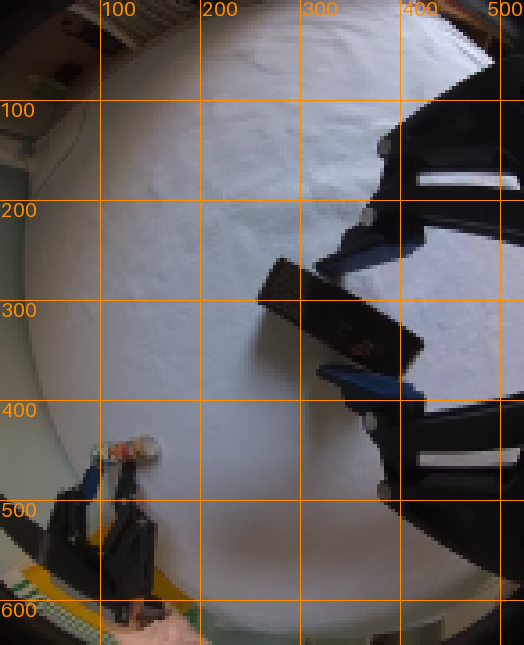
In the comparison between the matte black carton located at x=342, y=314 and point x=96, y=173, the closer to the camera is the matte black carton located at x=342, y=314.
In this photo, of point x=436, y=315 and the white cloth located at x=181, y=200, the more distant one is the white cloth located at x=181, y=200.
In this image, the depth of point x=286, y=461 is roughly 14 centimetres.
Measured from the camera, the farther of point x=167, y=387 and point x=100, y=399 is point x=100, y=399.
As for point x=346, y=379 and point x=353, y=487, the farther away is point x=353, y=487.
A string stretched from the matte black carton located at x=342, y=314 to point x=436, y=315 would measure 6 centimetres.
